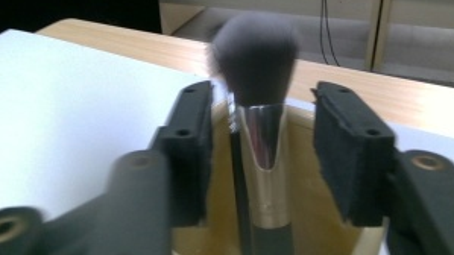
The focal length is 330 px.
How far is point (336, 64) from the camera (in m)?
1.547
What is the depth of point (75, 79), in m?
0.400
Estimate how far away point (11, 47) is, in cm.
49.7
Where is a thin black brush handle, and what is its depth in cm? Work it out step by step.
Position in the image: (271, 239)
Opposite edges: (255, 249), (291, 246)
Apparent size = √((291 − 255)² + (249 − 246)²) = 36 px
Physical size ≈ 1.3 cm
Distance from the camera = focal length × physical size / apparent size = 330 × 1.3 / 36 = 11.9 cm
